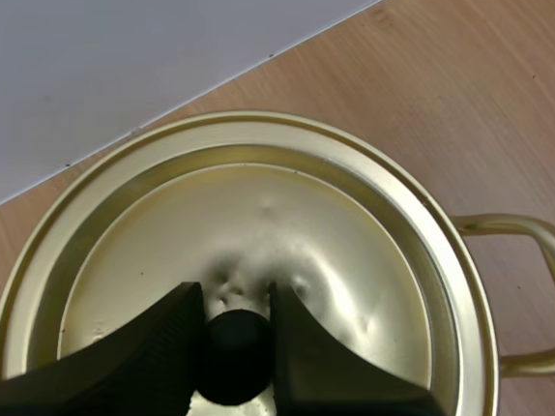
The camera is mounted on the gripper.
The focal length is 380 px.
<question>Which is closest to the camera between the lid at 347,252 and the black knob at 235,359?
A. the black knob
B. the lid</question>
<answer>A</answer>
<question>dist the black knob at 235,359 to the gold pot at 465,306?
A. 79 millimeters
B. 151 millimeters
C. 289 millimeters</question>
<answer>A</answer>
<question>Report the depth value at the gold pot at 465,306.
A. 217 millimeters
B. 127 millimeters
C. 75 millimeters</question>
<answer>B</answer>
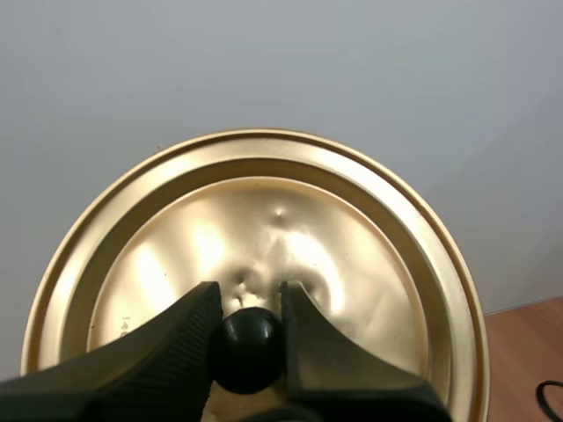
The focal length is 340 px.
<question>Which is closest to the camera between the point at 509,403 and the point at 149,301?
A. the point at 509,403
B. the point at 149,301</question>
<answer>B</answer>
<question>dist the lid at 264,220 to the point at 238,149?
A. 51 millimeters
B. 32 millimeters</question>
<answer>B</answer>
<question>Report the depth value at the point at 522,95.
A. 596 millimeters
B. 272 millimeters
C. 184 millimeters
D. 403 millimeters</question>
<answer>D</answer>
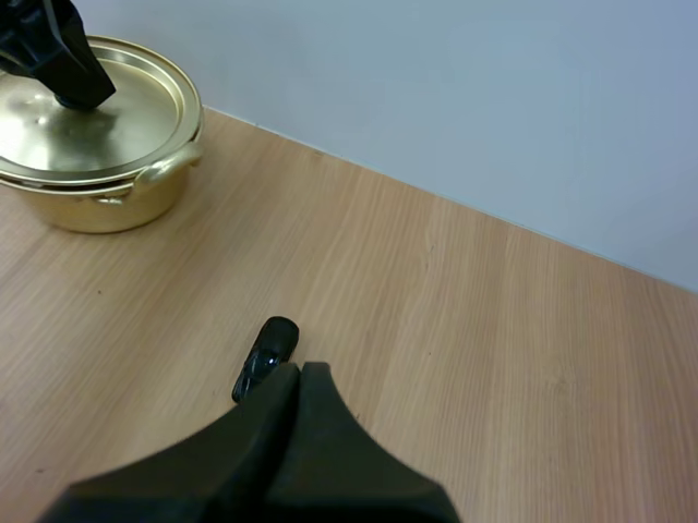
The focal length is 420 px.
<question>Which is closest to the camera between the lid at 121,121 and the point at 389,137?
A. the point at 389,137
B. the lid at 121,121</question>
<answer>B</answer>
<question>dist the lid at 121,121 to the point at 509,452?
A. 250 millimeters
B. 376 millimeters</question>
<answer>B</answer>
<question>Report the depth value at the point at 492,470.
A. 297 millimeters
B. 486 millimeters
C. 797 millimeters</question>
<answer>A</answer>
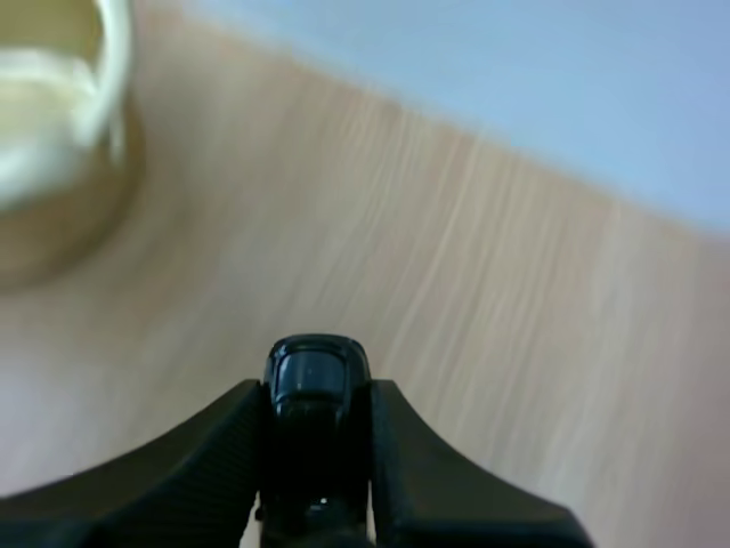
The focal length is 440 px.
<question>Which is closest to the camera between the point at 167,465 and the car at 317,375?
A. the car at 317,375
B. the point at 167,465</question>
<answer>B</answer>
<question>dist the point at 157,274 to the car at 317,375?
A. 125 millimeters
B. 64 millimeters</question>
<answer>A</answer>
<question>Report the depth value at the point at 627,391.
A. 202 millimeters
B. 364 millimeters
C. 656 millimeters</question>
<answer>A</answer>
